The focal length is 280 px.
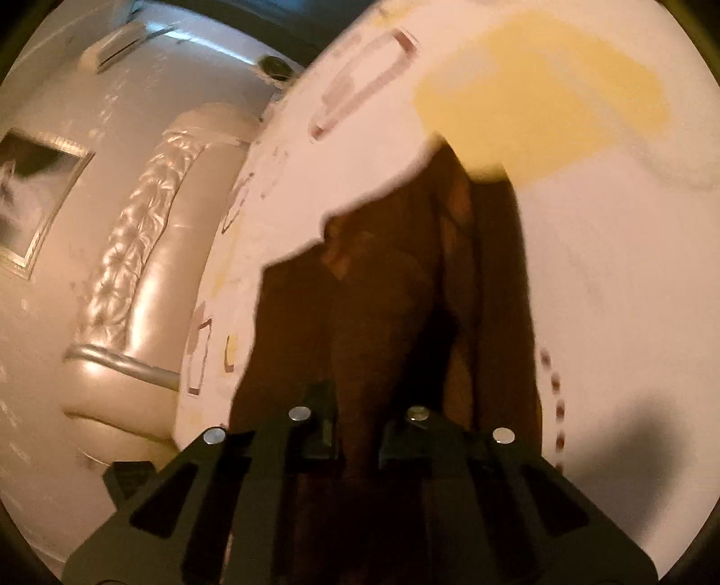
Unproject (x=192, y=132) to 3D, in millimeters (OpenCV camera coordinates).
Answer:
(-983, -932, 1215)

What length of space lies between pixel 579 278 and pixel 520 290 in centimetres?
2.8

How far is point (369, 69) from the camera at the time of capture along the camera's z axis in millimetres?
360

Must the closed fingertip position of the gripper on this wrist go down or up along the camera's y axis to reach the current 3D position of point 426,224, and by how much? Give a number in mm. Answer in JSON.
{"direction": "up", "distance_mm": 74}

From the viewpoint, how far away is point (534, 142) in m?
0.116

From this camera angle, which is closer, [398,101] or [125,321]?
[398,101]

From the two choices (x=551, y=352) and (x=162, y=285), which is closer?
(x=551, y=352)

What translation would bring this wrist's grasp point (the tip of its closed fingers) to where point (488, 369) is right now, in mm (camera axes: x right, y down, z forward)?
(54, -3, -24)

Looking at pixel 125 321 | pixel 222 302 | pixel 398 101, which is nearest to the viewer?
pixel 398 101

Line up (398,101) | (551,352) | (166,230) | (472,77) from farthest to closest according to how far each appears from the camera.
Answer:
(166,230) > (398,101) > (472,77) > (551,352)

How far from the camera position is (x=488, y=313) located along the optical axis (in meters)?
0.115

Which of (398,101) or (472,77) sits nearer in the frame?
(472,77)

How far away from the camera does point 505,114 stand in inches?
5.32

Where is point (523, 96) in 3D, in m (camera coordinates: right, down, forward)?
(0.108, -0.129, 0.125)

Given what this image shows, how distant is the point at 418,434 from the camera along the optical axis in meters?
0.073

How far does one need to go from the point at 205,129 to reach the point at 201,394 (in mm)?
1497

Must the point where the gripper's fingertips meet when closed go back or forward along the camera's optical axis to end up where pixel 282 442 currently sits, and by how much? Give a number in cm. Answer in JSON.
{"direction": "back", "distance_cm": 6.4}

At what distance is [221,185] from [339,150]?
46.14 inches

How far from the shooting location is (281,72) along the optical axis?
188.2 centimetres

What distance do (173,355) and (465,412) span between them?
3.547ft

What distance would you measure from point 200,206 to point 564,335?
1.397 m

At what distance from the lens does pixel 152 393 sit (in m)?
0.760

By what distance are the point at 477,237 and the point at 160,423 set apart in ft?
3.711

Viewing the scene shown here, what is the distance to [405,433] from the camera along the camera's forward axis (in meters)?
0.074

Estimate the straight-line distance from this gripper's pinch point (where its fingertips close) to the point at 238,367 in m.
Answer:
0.315

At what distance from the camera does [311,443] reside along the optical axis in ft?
0.233

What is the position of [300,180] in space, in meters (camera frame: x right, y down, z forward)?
(-0.092, -0.172, 0.399)
